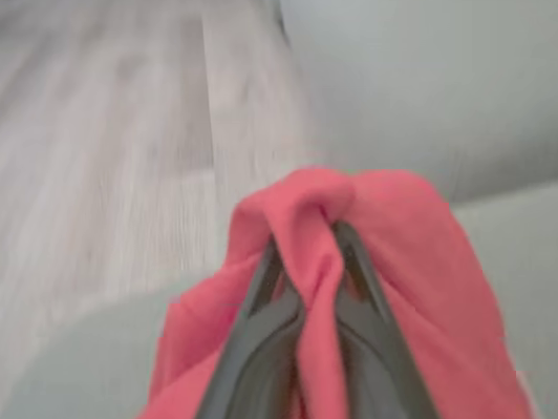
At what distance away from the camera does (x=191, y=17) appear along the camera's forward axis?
2.092m

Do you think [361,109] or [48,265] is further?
[48,265]

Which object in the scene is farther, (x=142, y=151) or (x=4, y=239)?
(x=142, y=151)

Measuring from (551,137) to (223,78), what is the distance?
3.925 ft

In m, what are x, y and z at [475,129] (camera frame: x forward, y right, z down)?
(0.508, 0.201, -0.081)

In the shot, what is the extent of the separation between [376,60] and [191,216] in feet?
1.759

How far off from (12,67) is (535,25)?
1.968 meters

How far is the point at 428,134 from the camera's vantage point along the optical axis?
53.9 centimetres

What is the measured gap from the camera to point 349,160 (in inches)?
32.25

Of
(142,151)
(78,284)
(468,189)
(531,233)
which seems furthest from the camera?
(142,151)

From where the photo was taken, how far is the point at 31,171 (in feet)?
4.393

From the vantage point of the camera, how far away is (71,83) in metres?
1.751

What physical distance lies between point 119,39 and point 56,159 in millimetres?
865

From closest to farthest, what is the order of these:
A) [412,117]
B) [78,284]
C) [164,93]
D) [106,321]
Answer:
[106,321] < [412,117] < [78,284] < [164,93]

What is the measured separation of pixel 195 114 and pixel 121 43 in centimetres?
80.2

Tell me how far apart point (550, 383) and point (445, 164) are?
0.311m

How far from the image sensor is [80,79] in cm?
176.8

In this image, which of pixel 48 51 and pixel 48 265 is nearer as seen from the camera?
pixel 48 265

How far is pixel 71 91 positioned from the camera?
1.706 m

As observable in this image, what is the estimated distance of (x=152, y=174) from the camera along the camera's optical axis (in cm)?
121.2

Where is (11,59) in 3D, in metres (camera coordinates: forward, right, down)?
(2.099, -1.072, -0.603)

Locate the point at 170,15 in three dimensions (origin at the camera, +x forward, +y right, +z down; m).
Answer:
(2.173, -0.454, -0.819)

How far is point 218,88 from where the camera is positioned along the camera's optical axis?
4.931ft
